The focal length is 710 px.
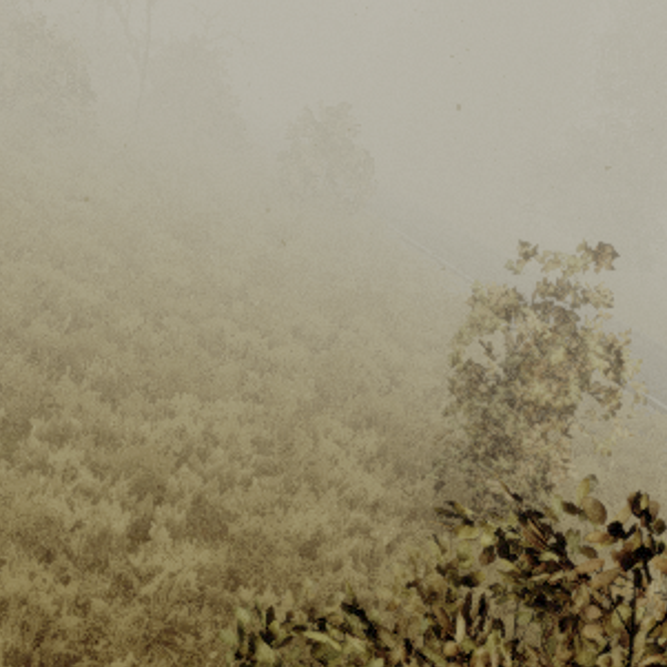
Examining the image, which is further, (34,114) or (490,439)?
(34,114)

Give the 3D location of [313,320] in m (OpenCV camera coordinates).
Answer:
(-0.29, -0.12, 12.14)

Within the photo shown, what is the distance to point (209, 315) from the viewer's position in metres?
11.3

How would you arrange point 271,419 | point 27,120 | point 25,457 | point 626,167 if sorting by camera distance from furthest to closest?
1. point 626,167
2. point 27,120
3. point 271,419
4. point 25,457

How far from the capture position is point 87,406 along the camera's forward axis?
7113 millimetres

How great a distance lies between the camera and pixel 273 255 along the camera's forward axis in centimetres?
1662

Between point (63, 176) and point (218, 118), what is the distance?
1367 cm

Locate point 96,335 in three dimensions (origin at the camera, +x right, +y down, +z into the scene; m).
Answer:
(-2.73, 0.11, 8.65)

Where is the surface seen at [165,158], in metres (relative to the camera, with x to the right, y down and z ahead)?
(-4.81, -4.82, 22.64)

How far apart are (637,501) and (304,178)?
2304cm

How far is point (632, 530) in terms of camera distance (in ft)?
6.58

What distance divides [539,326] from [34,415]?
4930mm

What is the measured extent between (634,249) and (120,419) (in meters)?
30.5

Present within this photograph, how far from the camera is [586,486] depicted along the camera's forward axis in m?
2.71

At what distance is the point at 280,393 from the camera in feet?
29.1

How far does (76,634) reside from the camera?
4.41 meters

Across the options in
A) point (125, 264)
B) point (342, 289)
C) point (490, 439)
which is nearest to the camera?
point (490, 439)

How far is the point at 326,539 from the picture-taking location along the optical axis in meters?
6.36

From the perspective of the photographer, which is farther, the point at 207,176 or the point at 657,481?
the point at 207,176

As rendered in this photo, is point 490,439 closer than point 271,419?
Yes
